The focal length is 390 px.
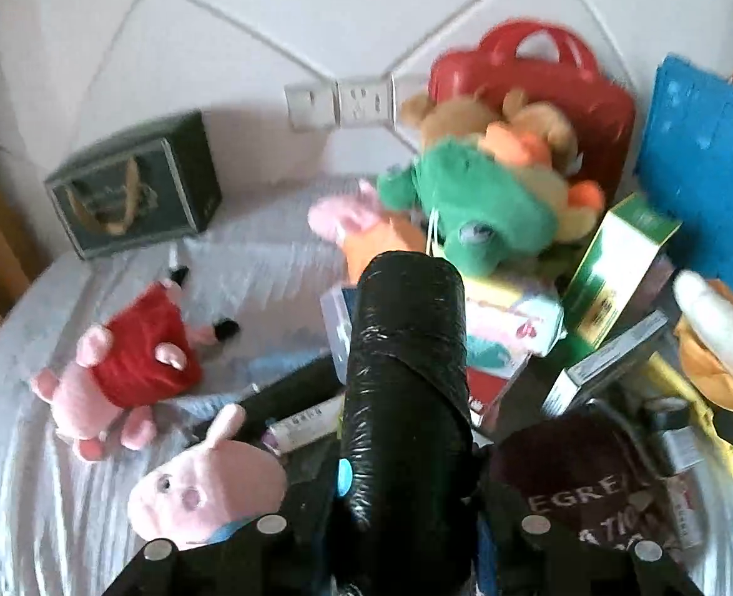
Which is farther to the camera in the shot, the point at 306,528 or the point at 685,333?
the point at 685,333

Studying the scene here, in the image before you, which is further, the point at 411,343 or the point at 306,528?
the point at 411,343

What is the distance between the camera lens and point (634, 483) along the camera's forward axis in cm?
22.0

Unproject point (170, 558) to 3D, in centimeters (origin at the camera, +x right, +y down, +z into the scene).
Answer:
(-4.3, 5.1, 5.8)

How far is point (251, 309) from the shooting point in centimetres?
42.8

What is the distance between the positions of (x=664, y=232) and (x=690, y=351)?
18.3 centimetres

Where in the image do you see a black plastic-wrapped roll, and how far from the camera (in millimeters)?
(408,407), 93 millimeters

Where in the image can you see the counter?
[39, 531]

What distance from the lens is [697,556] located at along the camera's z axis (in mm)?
181

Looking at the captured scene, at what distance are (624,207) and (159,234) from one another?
609 mm

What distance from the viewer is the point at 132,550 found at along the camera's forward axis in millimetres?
235

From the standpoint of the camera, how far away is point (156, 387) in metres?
0.308

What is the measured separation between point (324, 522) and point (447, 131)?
14.60 inches

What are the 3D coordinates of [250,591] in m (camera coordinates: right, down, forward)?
(-0.022, 0.050, 0.051)

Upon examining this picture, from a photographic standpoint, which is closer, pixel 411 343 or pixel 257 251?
pixel 411 343

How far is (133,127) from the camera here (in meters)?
0.517

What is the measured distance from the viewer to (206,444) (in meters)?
0.232

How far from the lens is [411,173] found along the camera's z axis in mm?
292

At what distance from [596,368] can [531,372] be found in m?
0.095
